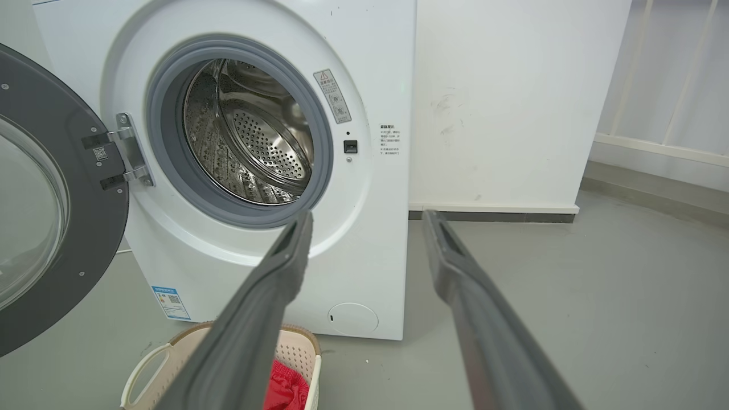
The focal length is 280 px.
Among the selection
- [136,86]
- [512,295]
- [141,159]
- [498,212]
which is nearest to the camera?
[136,86]

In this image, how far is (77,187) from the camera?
44.2cm

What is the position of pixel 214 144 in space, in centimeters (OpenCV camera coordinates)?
(-41.9, -16.8, 81.0)

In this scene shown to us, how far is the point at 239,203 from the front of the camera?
60.5 cm

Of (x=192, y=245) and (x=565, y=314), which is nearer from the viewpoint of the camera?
(x=192, y=245)

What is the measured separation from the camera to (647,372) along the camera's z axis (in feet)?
1.87

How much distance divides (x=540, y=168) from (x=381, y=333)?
816 mm

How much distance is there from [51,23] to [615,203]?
1825 mm

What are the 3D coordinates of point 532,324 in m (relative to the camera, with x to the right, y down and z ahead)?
(0.416, 0.295, 0.677)

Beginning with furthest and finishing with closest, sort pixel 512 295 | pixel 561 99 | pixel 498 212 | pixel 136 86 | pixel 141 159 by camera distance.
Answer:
pixel 498 212
pixel 561 99
pixel 512 295
pixel 141 159
pixel 136 86

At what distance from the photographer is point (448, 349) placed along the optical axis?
657 mm

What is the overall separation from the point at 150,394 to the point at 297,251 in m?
0.59

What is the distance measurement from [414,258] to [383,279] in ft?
1.32

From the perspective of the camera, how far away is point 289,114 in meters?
0.84

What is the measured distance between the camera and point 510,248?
979 millimetres

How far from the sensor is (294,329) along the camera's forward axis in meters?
0.55

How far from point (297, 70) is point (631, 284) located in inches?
41.54

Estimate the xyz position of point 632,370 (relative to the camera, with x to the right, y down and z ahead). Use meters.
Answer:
(0.589, 0.362, 0.579)

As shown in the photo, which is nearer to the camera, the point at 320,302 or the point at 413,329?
the point at 320,302

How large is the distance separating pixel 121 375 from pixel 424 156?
1.05 meters

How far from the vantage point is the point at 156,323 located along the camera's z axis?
75.6cm

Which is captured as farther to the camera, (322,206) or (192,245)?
(192,245)

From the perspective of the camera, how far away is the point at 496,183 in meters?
1.05
